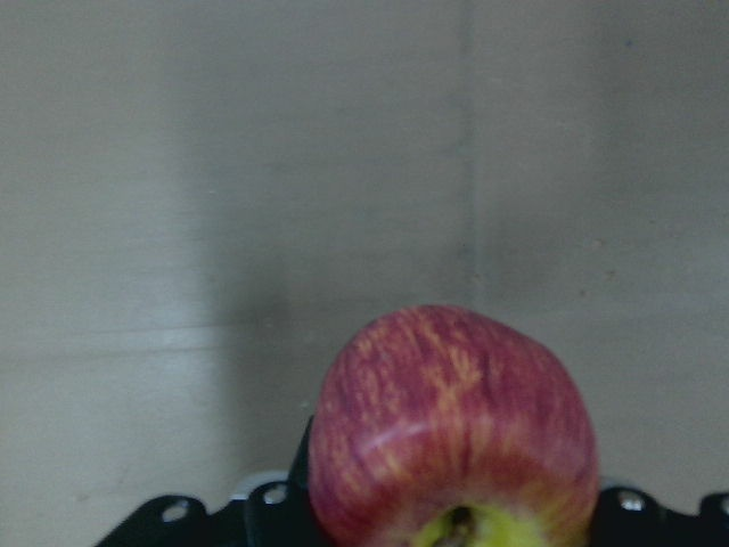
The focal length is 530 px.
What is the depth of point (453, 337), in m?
0.110
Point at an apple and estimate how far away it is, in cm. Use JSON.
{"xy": [451, 439], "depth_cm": 9.6}
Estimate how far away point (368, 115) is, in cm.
17.2
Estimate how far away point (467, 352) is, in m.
0.107
